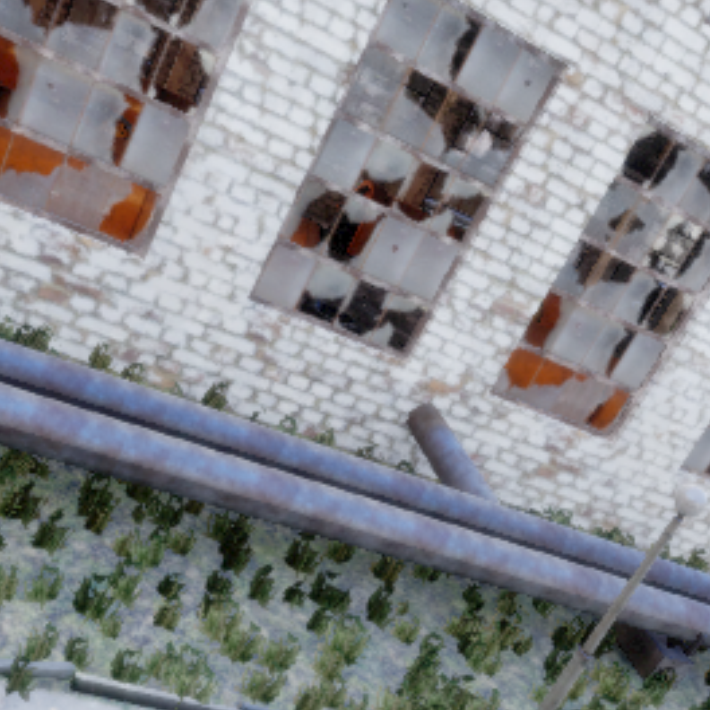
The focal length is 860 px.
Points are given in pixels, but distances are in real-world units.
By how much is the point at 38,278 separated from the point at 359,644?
6.91 m

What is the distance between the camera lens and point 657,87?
1316 centimetres

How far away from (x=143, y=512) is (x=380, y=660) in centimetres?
316

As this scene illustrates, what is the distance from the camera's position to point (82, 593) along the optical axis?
7945 mm

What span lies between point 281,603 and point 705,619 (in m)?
6.15

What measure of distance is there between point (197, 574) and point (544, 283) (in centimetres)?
762

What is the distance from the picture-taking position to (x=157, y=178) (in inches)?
597

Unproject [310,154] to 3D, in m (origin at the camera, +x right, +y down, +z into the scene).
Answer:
(-0.63, -2.84, 12.42)

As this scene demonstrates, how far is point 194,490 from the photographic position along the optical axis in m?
9.06

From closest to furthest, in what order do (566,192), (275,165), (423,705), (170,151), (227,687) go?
1. (227,687)
2. (423,705)
3. (275,165)
4. (566,192)
5. (170,151)

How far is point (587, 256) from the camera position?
34.9 m

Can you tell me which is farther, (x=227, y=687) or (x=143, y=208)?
(x=143, y=208)

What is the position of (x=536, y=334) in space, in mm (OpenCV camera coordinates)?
(3900, -393, 18400)

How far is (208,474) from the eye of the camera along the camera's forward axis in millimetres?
9067

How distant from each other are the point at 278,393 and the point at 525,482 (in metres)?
5.03

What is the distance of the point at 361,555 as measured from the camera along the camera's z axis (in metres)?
11.5

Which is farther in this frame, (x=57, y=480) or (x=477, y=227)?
(x=477, y=227)

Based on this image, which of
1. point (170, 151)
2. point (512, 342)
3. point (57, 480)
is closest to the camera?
point (57, 480)

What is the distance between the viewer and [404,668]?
31.5 feet

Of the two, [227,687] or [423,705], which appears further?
[423,705]

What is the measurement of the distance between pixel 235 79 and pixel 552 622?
883 centimetres

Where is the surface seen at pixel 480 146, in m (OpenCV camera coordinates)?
(7.59, -12.47, 52.30)

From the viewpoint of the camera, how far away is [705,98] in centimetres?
1341
